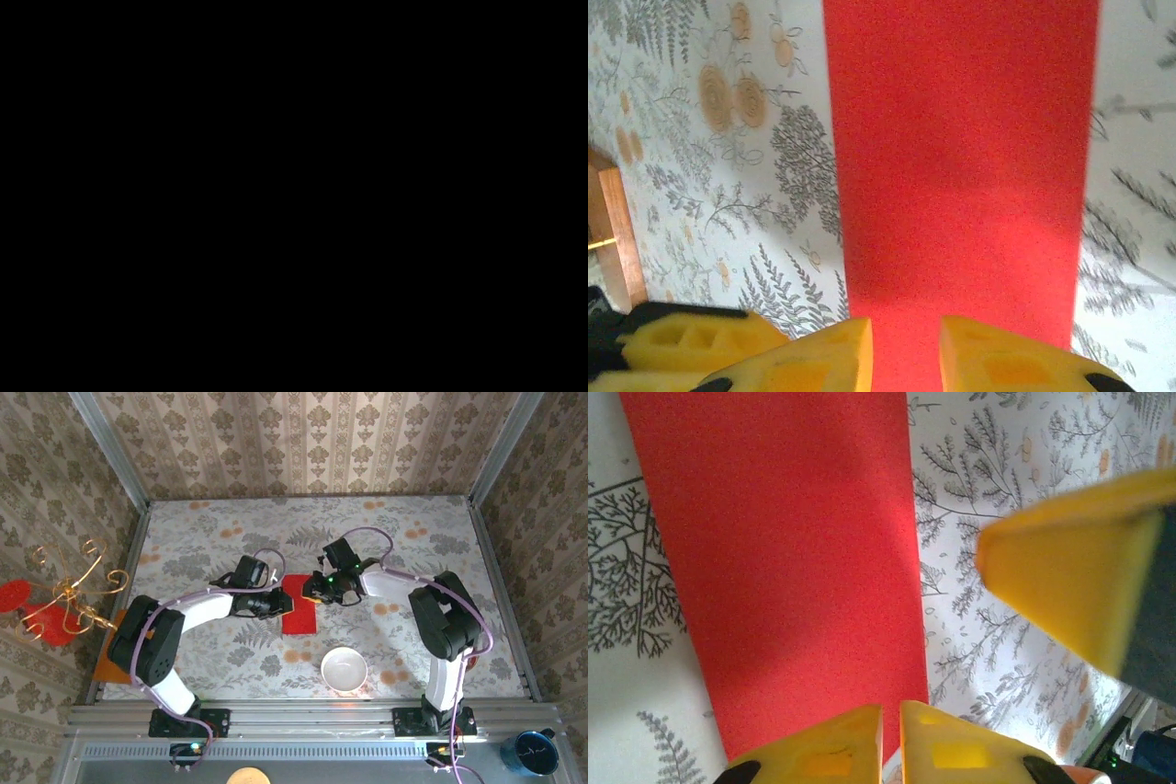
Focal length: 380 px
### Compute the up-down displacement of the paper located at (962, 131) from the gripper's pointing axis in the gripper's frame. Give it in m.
0.036 up

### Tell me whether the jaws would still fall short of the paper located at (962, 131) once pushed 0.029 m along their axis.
Yes

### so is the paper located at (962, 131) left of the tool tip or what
No

